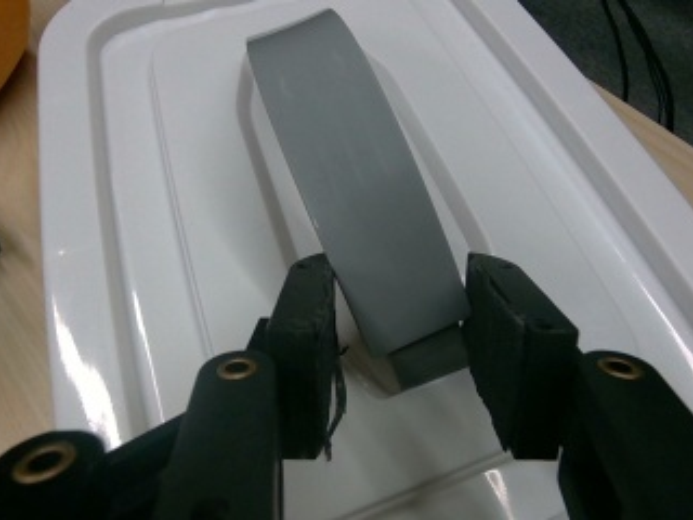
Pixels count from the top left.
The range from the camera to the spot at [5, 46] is 0.310 meters.
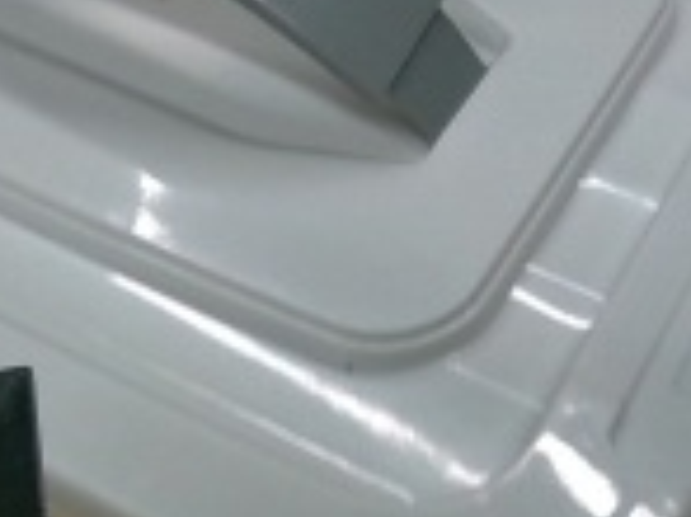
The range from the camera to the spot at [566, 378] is 0.142 meters.
